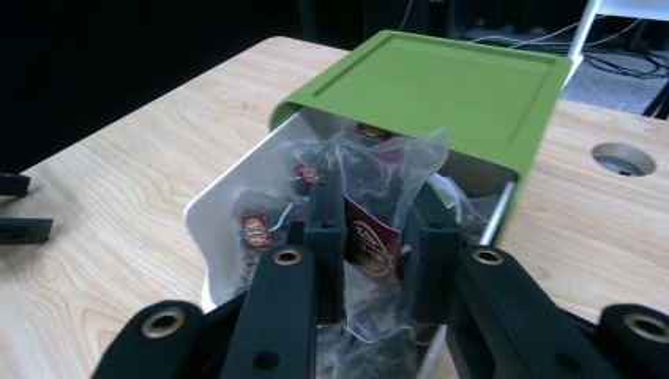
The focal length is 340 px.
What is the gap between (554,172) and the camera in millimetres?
320

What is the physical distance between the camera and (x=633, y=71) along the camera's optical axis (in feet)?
4.861

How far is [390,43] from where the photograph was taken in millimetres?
266

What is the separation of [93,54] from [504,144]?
1061 millimetres

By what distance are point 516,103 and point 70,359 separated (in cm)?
33.8

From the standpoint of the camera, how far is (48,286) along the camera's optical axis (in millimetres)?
288

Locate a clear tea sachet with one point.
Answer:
[379,201]

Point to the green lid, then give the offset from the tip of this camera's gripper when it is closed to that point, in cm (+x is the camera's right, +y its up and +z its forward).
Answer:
[442,87], offset (5.8, 6.9, 9.9)

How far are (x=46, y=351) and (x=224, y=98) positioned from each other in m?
0.347

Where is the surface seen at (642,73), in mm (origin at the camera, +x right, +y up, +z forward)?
(1325, 496, 1463)

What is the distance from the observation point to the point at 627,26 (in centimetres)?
158.8

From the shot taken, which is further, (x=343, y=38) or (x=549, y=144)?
(x=343, y=38)

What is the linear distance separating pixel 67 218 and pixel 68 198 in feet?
0.111

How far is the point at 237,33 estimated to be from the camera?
1.254m

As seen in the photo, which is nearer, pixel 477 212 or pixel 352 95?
pixel 477 212

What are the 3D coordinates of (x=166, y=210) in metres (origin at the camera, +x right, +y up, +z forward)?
(-0.165, -0.021, 0.337)

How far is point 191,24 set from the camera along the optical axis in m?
1.089

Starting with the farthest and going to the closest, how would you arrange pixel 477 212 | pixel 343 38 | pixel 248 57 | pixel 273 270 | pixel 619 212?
pixel 343 38 → pixel 248 57 → pixel 619 212 → pixel 477 212 → pixel 273 270

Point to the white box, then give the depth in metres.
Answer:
[207,217], 0.189 metres

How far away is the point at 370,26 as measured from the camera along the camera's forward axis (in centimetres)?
129.9
